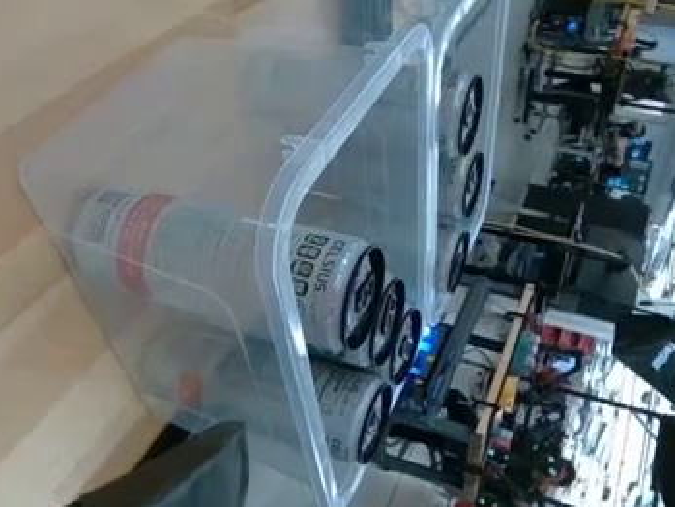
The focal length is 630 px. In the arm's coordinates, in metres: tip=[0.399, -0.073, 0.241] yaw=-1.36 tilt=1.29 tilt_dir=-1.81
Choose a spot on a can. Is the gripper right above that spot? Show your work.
Can: at (463, 84)
Where the gripper would land: left of the image
Gap right in the image: about 0.328 m
Gap up in the image: about -0.077 m
Image right, in the arm's axes = (cos(yaw), sin(yaw)) = (cos(-1.36), sin(-1.36)) = (0.209, -0.978)
Image up, in the arm's axes = (-sin(yaw), cos(yaw)) = (0.978, 0.209)
Move = gap right * image right + gap up * image up = 0.328 * (0.209, -0.978) + (-0.077) * (0.978, 0.209) = (-0.007, -0.337) m
Goal = tip + move = (0.399, -0.073) + (-0.007, -0.337) = (0.392, -0.410) m
Distance to move = sqrt((-0.007)^2 + (-0.337)^2) = 0.337 m
Lined up (within 0.02 m)? 0.337 >= 0.02, so no
